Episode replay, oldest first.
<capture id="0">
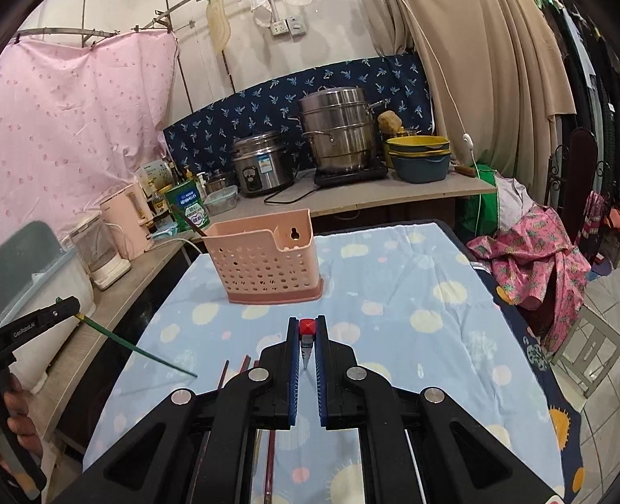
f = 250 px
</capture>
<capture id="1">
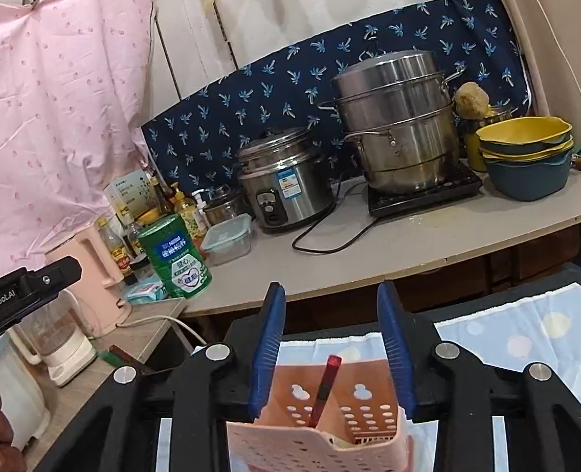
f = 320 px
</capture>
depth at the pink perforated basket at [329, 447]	0.20 m
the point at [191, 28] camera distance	1.06 m
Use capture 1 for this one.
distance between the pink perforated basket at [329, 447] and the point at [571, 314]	0.36 m
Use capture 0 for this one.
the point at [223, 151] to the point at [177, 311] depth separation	0.78 m
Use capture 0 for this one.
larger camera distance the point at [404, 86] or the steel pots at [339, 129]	the point at [404, 86]
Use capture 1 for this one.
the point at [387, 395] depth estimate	0.24 m
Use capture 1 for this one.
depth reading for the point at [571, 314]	0.29 m
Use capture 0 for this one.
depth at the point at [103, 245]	0.70 m
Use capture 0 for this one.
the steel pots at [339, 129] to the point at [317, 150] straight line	0.12 m
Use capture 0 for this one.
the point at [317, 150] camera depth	0.90 m
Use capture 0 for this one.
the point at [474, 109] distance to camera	0.85 m
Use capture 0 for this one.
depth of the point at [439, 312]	0.33 m
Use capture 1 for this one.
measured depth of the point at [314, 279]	0.62 m
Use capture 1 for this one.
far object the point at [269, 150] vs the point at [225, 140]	the point at [225, 140]
